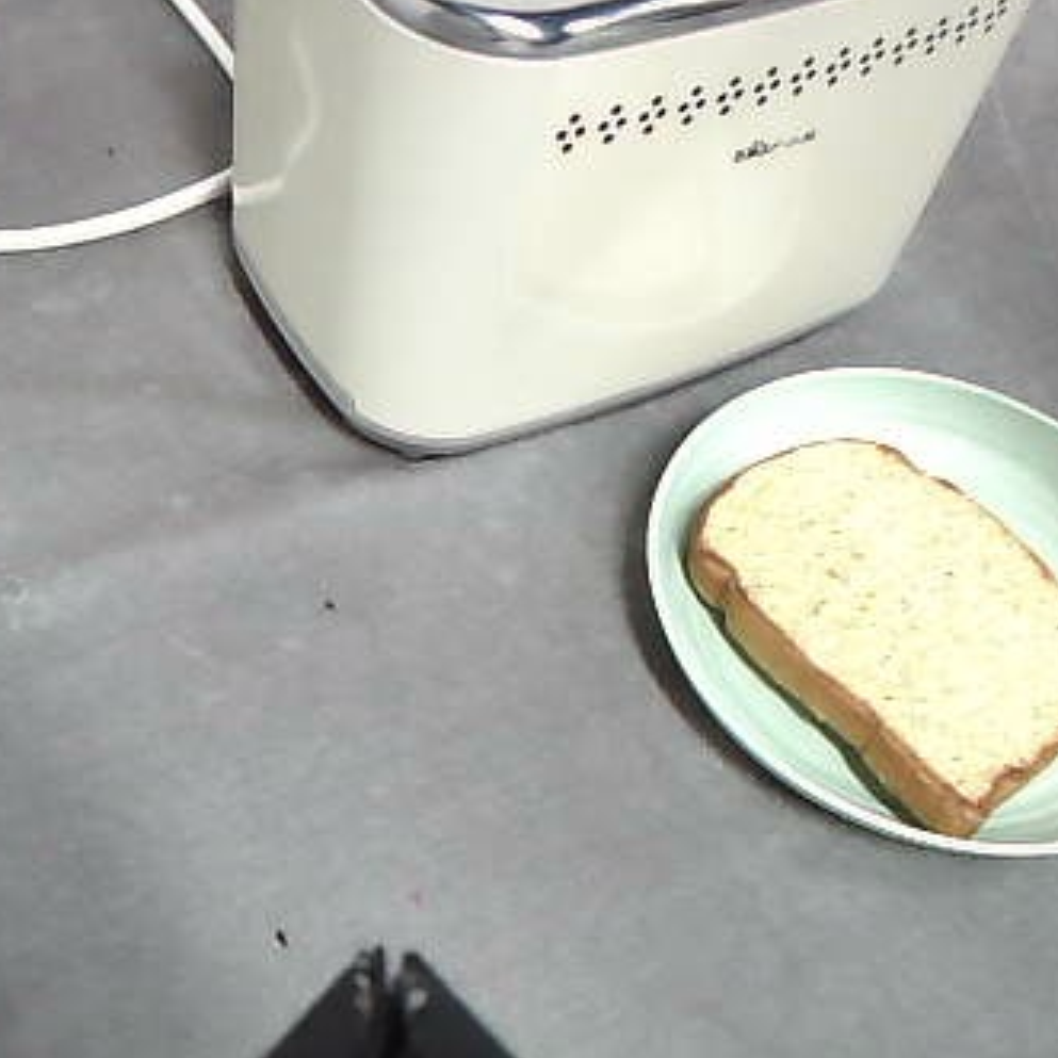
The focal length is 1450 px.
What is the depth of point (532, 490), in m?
0.528
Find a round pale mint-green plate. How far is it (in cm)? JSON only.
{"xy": [1056, 490], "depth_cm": 54.6}
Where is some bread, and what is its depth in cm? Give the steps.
Location: (864, 580)
Edges: (760, 463), (1054, 752)
Apparent size = sqrt((1054 - 760)^2 + (752 - 463)^2) = 412 px
Real size ≈ 13.8 cm
Distance from the camera = focal length * real size / apparent size = 1450 * 13.8 / 412 = 48.6 cm
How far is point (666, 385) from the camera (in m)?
0.544
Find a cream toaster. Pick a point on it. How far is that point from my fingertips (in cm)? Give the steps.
Where the fingertips would meet: pixel (387, 1000), depth ≈ 13.3 cm
Cream toaster: pixel (560, 177), depth ≈ 41.5 cm
Ahead = object depth - fingertip depth = 41.5 - 13.3 = 28.2 cm
Right of the fingertips ≈ 4.9 cm
Down from the fingertips ≈ -17.8 cm
Total distance = sqrt(ahead^2 + right^2 + down^2) = sqrt(28.2^2 + 4.9^2 + (-17.8)^2) = 33.7 cm
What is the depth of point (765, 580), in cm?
48.6
